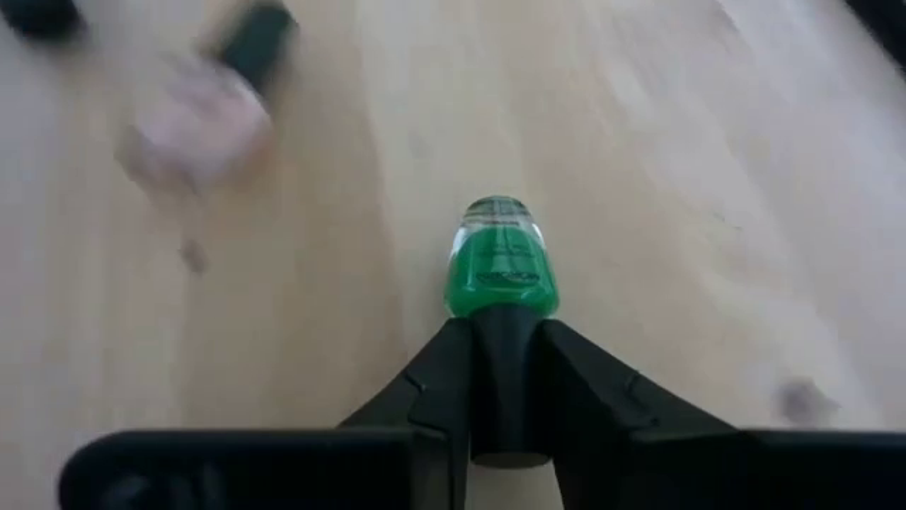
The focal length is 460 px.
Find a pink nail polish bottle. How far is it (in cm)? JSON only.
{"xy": [193, 136], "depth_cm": 10.7}
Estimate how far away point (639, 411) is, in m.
0.06
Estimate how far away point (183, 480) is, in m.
0.04
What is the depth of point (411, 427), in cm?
5.9
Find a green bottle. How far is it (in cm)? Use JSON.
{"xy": [501, 274], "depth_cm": 10.1}
